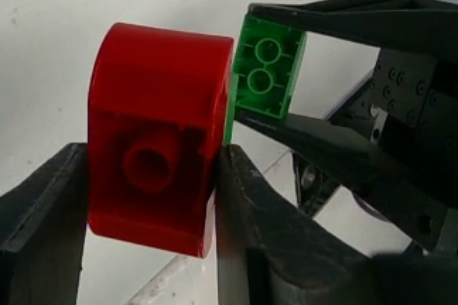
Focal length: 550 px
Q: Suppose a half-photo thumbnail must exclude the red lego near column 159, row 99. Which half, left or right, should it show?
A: right
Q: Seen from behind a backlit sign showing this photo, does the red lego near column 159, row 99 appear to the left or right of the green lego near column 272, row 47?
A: right
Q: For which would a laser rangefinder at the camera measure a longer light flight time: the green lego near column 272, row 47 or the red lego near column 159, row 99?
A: the green lego
